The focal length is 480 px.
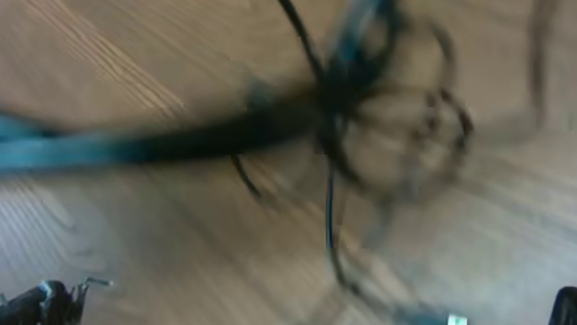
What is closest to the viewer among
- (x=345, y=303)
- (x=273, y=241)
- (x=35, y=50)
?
(x=345, y=303)

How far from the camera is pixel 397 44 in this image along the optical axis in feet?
1.288

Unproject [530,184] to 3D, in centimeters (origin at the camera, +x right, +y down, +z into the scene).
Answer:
(16.3, 1.5, 31.1)

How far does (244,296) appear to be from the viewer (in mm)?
382

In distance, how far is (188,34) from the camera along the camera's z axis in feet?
1.685

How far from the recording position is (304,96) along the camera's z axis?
41.8 cm

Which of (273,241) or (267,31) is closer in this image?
(273,241)

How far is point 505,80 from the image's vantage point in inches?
13.40

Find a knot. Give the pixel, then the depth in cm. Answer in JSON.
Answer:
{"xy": [338, 99], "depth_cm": 40.1}

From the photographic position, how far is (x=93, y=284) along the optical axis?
0.459 m

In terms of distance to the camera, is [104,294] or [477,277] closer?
[477,277]

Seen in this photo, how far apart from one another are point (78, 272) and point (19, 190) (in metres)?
0.149

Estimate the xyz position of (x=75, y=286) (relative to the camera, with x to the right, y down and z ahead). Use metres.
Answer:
(-0.199, 0.115, 0.468)

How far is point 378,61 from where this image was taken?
39.6cm

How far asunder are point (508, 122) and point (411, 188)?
0.275 ft

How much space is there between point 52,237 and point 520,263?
17.30 inches

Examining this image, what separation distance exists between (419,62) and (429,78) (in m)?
0.018

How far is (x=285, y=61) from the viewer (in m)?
0.441
